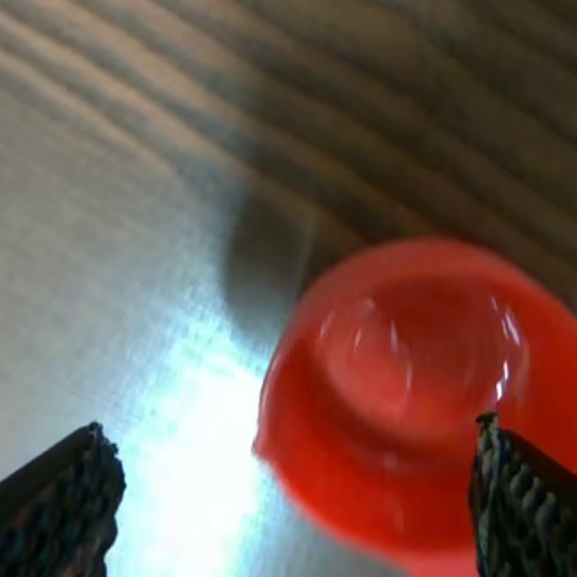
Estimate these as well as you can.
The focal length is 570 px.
The side-to-side move that centers the gripper on the scoop at pixel (428, 339) is 3.0 centimetres to the right.
Projected onto the approach axis, the distance from the fingertips to the scoop at pixel (428, 339) comes to 3.4 centimetres.
